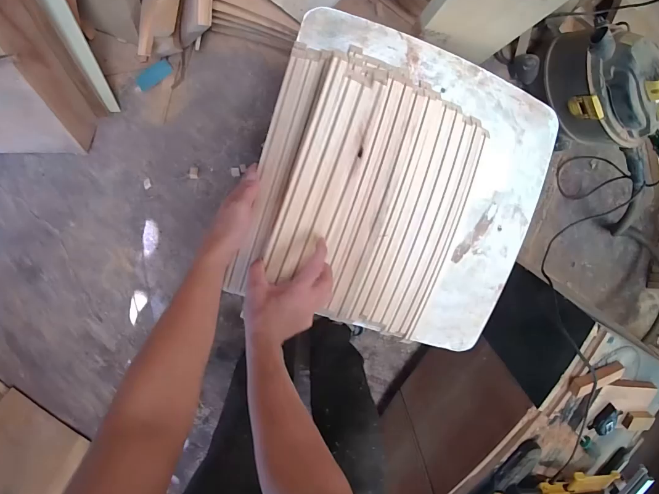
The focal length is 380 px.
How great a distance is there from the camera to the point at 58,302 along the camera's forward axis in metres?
1.088

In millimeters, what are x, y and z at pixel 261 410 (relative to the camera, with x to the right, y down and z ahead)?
(-72, 189, 404)

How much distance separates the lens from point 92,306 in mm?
1092

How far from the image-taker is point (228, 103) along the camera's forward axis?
0.955m

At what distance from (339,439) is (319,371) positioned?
0.239 metres

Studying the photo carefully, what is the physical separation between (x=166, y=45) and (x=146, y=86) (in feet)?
0.650

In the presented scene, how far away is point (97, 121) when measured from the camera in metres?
0.910

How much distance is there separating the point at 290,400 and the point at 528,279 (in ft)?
2.222

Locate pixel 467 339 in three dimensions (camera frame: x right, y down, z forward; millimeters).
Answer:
(286, 185, 721)

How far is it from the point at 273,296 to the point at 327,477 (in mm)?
238

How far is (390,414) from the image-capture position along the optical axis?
1.125m

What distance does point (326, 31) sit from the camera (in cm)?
53.3

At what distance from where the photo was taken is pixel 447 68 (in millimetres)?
561

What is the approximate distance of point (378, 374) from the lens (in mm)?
1226

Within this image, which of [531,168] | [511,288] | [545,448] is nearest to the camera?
[531,168]

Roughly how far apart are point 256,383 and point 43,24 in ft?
2.770

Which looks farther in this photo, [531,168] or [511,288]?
[511,288]

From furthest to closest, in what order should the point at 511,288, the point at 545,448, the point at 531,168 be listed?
the point at 511,288
the point at 545,448
the point at 531,168

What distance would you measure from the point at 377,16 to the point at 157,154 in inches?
28.96

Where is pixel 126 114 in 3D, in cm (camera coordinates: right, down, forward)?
(-56.7, -38.4, 92.2)

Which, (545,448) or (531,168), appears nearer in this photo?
(531,168)

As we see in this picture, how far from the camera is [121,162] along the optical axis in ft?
3.169
